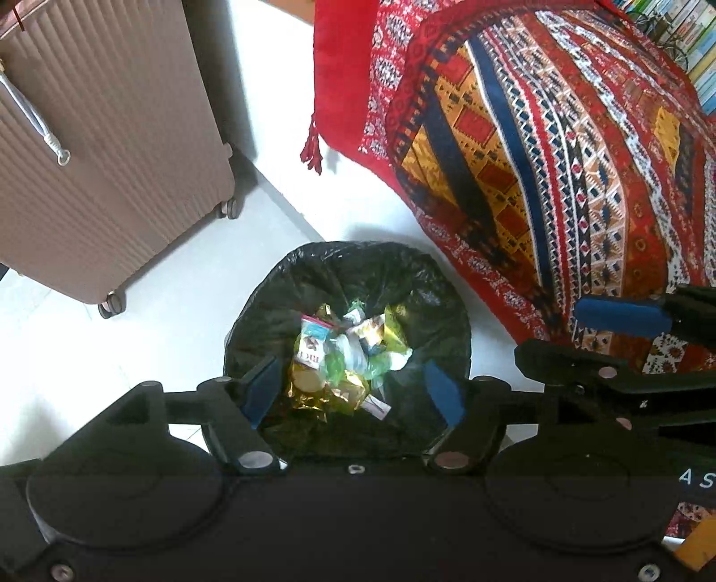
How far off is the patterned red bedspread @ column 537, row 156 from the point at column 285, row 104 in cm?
40.4 cm
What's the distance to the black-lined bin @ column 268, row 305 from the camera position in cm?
40.4 cm
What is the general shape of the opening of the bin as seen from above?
The opening of the bin is roughly round.
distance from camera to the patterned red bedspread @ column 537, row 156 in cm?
18.7 cm
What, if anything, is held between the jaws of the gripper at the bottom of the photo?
Nothing visible
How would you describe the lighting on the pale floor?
Bright, with some soft shadows
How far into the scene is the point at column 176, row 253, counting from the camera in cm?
76.2 cm
